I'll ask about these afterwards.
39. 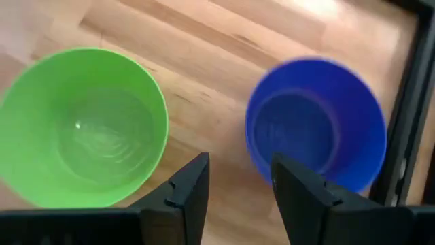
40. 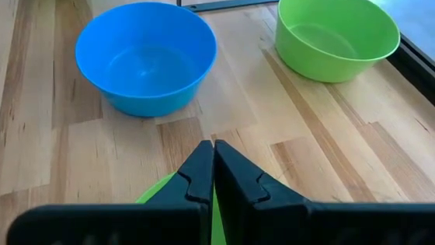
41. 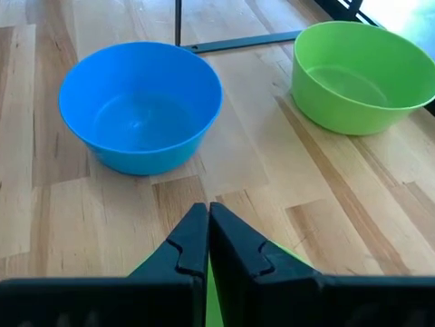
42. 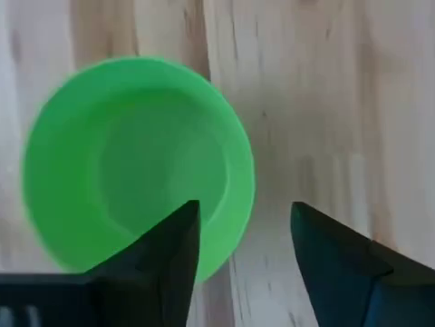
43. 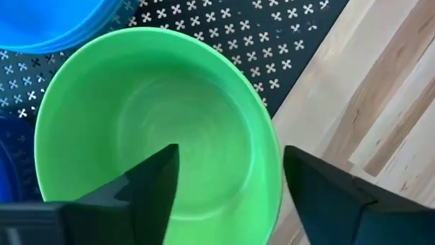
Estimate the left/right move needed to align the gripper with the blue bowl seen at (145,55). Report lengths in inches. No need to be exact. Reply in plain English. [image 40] 2 in left.
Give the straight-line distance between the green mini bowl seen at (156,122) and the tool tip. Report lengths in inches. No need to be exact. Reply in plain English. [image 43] 3 in from the fingertips.
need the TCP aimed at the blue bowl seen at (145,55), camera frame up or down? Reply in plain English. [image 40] Should be up.
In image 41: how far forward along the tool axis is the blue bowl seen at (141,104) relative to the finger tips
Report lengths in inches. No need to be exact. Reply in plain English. The blue bowl seen at (141,104): 7 in.
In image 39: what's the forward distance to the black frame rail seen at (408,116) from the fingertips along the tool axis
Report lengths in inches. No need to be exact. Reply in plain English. I'd say 5 in.
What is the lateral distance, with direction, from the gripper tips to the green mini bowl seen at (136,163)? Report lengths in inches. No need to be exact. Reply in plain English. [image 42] 3 in left, approximately.
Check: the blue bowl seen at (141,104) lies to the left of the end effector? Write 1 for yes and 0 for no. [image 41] 1
